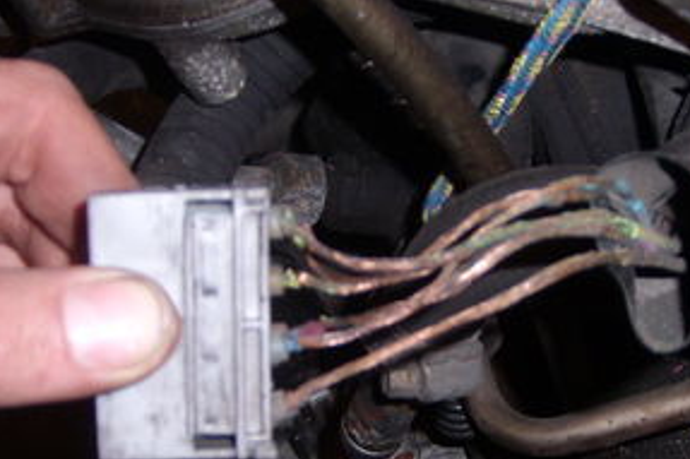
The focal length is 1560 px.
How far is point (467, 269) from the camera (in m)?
0.269
